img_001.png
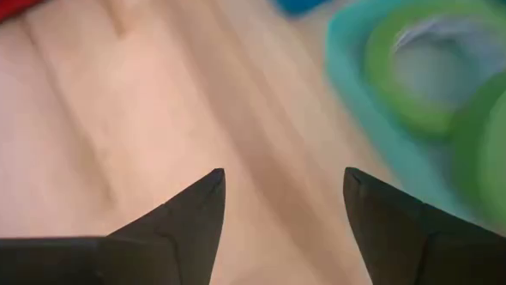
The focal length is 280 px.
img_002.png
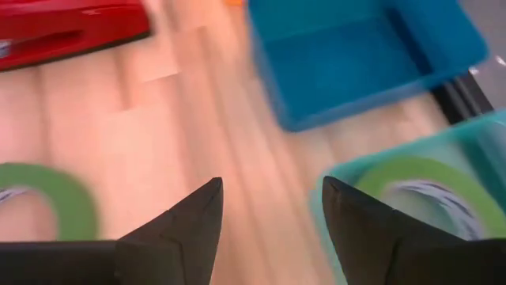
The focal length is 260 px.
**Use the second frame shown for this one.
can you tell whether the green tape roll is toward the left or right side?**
left

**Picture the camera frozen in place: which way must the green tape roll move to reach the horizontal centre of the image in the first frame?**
left

